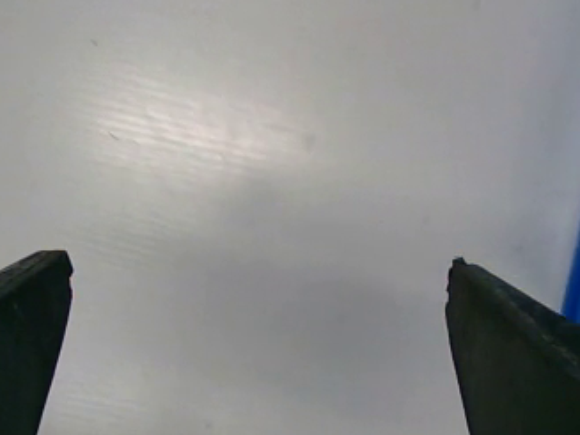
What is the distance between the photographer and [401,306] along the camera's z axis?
42.9cm

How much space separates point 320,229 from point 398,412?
12.2cm

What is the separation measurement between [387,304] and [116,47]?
226 millimetres

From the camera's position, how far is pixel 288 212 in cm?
42.2

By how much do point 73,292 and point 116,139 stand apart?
0.095 metres

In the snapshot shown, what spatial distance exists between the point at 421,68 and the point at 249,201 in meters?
0.132

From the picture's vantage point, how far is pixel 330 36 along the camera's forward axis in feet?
1.372

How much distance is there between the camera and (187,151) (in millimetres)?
418

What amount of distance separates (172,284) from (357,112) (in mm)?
152

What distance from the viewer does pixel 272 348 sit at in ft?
1.399

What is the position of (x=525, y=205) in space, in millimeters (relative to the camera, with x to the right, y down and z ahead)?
(145, -8, 429)

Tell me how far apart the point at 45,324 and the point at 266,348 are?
0.975 ft

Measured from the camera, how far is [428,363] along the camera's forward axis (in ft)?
1.415

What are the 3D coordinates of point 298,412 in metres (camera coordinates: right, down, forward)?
(0.005, 0.119, 0.429)

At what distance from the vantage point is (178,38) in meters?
0.414

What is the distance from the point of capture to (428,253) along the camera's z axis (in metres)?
0.428

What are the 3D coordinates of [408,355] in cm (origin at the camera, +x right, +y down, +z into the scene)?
(7.3, 8.4, 43.0)

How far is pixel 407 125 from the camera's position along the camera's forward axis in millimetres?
423
